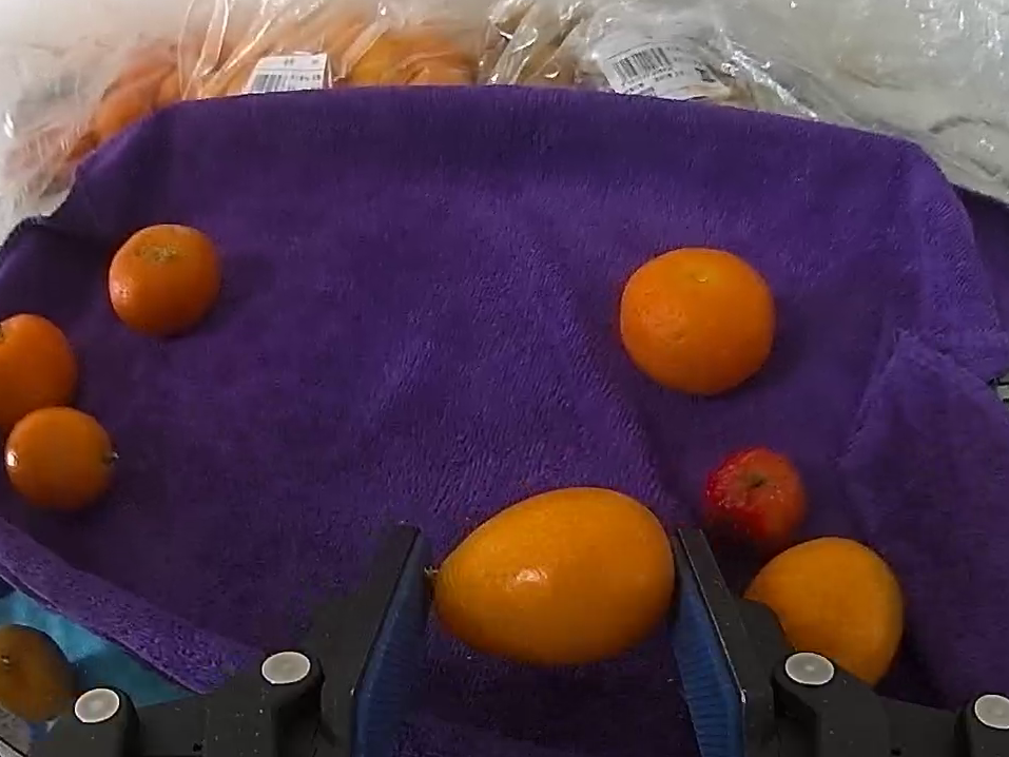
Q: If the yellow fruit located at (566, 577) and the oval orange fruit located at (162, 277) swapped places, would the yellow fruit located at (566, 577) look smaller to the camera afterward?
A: yes
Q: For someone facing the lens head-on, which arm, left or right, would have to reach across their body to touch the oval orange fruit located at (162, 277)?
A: left
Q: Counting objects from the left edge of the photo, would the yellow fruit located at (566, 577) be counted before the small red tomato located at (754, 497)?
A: yes
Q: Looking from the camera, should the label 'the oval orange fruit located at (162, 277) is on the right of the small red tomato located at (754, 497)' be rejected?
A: yes
